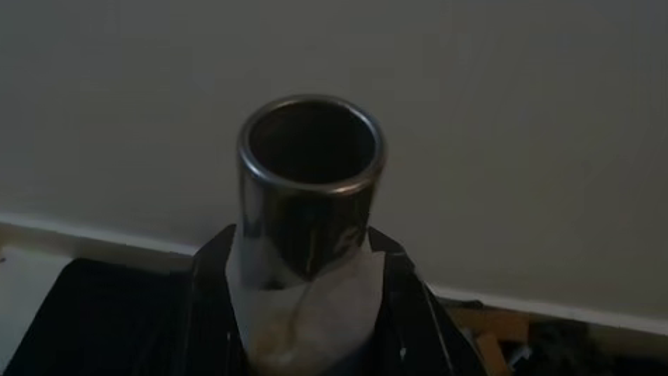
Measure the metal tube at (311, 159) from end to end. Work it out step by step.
Real span ≈ 2.3 cm
Opposite edges: (310, 95), (313, 276)
Span in pixels = √((313 − 310)² + (276 − 95)²) = 181 px
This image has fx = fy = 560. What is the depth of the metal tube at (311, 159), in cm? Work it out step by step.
Depth = focal length × real span ÷ span in pixels = 560 × 2.3 ÷ 181 = 7.1 cm
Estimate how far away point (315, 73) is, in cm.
36.3
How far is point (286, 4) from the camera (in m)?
0.330
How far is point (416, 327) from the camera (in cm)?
6.9
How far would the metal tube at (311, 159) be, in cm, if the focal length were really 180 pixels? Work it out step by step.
Depth = focal length × real span ÷ span in pixels = 180 × 2.3 ÷ 181 = 2.3 cm
